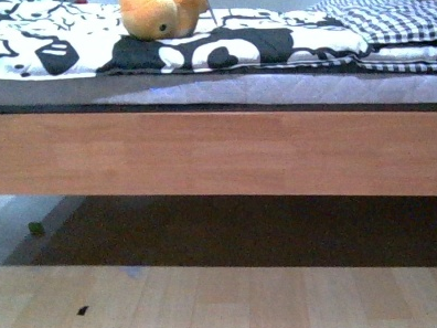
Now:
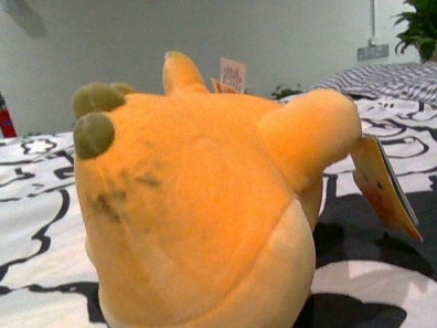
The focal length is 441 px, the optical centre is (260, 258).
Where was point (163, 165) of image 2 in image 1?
out of view
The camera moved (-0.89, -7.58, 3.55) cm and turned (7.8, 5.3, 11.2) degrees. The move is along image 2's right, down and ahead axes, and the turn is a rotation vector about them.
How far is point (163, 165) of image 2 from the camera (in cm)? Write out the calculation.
In image 1: out of view, so can't triangulate
Depth ≈ 15.8 cm
